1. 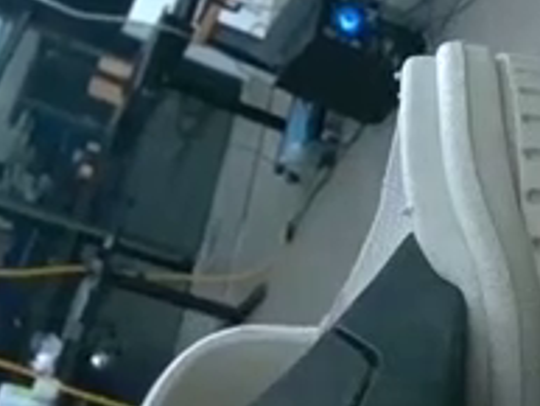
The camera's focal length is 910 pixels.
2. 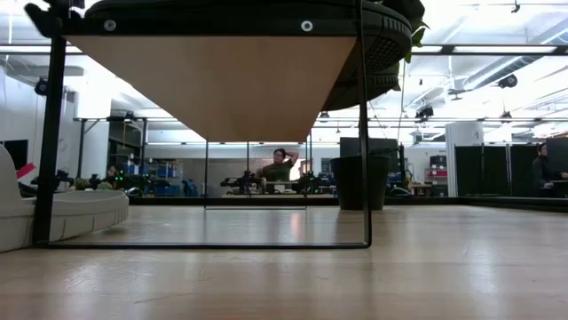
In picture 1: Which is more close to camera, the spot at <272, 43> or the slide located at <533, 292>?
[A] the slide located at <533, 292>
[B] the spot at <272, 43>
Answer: A
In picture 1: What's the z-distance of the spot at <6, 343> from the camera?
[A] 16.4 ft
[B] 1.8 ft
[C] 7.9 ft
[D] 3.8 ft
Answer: A
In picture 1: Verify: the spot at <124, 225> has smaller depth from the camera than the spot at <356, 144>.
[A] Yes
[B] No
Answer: B
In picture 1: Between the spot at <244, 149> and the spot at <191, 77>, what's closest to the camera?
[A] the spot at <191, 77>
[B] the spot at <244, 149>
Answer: A
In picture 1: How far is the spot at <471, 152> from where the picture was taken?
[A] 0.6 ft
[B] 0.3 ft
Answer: B
